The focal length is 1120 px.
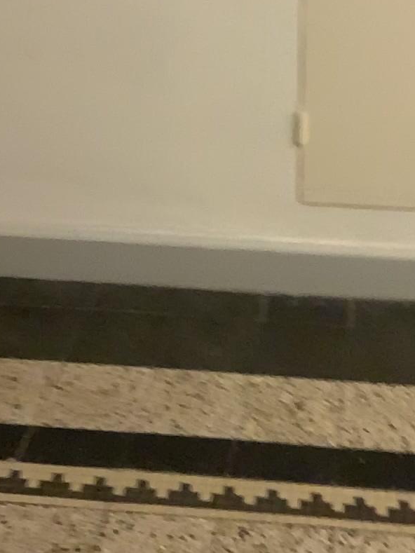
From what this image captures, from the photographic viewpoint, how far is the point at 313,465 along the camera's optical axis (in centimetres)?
218

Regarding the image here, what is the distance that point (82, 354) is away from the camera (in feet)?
8.17

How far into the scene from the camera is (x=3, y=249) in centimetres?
277

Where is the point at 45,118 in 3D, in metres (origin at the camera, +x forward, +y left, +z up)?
(2.59, 0.37, 0.36)

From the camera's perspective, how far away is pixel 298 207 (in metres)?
2.57

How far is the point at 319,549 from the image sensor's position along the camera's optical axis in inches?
78.7

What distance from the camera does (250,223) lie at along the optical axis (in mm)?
2612

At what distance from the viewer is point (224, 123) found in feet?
8.22

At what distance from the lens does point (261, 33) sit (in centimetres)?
238

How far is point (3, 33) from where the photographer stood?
2502mm

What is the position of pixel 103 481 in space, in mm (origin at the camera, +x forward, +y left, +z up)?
(2152, 187, -370)

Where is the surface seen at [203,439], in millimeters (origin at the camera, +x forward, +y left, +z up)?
(2254, 5, -312)
